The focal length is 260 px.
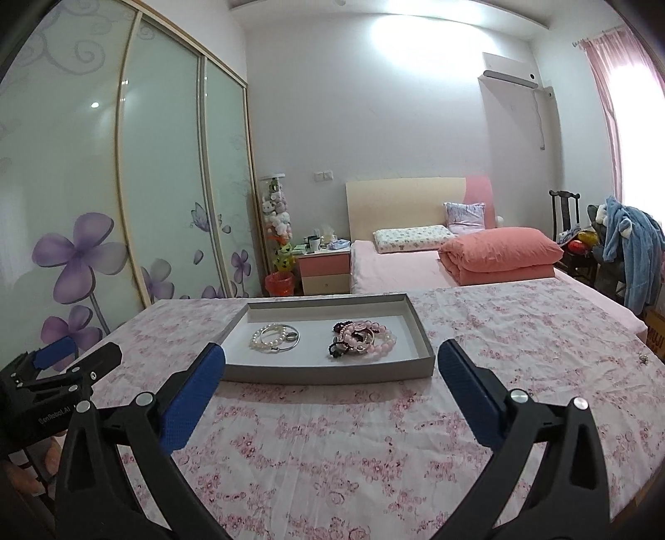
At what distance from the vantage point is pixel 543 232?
221.8cm

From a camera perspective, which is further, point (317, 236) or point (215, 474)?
point (317, 236)

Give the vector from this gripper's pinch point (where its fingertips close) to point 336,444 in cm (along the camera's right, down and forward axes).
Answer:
(0.3, 14.3, 9.0)

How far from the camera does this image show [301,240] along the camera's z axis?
8.231ft

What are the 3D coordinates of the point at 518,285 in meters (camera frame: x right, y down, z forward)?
(0.458, 0.040, 0.508)

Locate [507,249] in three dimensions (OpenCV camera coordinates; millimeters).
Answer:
(933, -107, 1136)

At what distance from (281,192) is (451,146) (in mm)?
1716

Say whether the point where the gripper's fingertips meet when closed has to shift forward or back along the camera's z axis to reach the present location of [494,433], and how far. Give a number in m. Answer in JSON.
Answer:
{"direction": "back", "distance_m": 0.075}

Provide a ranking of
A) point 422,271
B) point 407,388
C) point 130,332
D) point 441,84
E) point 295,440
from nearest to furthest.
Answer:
point 295,440, point 407,388, point 130,332, point 422,271, point 441,84

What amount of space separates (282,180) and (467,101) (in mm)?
2097

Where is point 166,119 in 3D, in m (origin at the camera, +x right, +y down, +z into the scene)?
(-0.954, -0.862, 1.056)

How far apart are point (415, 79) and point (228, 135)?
73.59 inches

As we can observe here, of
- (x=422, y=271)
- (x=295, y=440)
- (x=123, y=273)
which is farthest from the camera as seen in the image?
(x=422, y=271)

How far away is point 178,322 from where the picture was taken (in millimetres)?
516

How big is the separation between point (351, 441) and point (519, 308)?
41.7 cm

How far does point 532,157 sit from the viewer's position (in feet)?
6.60

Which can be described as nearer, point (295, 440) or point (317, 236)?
point (295, 440)

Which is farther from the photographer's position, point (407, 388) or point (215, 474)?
point (407, 388)

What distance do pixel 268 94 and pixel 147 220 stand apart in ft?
6.24

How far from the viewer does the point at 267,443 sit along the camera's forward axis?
22.4 cm

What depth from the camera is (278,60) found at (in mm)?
1967

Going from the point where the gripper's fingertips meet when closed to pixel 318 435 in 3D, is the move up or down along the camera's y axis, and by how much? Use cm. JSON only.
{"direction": "down", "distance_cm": 14.1}

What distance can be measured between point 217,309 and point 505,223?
9.113ft

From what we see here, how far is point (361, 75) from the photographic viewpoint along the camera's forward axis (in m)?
1.98

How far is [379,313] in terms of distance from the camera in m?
0.48

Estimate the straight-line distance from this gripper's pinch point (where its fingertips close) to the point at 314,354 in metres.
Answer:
0.27

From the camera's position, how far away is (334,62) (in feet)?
6.40
